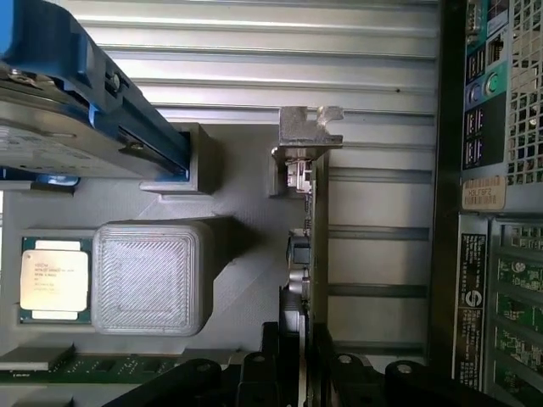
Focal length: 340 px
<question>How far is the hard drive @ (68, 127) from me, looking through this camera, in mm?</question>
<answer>~99mm</answer>
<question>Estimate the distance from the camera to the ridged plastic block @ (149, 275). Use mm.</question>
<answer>~77mm</answer>
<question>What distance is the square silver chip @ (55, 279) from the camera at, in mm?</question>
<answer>~201mm</answer>
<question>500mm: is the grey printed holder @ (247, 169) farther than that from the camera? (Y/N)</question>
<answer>N</answer>
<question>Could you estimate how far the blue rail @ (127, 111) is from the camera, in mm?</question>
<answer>~103mm</answer>
